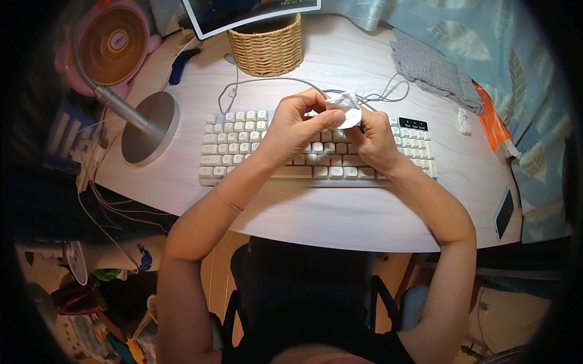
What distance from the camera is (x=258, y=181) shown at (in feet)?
0.717

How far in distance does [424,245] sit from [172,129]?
0.530m

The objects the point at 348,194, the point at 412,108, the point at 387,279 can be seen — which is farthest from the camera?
the point at 387,279

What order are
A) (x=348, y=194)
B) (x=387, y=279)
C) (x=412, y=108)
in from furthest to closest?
(x=387, y=279)
(x=412, y=108)
(x=348, y=194)

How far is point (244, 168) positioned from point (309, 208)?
11.8cm

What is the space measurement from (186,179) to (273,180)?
0.161 m

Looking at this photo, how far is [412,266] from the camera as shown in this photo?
96.4 cm

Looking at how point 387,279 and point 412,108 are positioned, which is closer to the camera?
point 412,108

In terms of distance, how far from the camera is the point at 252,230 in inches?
10.81

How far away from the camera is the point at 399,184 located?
0.247 m

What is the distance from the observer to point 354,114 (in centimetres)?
19.0

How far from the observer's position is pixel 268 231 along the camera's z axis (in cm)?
27.5

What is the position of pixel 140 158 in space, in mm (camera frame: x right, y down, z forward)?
(-322, -46, 292)

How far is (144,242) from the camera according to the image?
641 millimetres

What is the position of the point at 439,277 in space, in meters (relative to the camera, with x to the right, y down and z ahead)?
(0.231, 0.155, 0.195)

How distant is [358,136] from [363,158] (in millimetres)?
30

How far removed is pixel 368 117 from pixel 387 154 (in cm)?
5.7

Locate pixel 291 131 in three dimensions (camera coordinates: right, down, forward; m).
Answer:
(-0.002, -0.053, 0.198)

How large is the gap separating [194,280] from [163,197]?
0.541 ft

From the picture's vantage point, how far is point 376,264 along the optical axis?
2.672 feet

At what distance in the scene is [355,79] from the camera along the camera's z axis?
1.110ft

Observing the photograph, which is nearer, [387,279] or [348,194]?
[348,194]
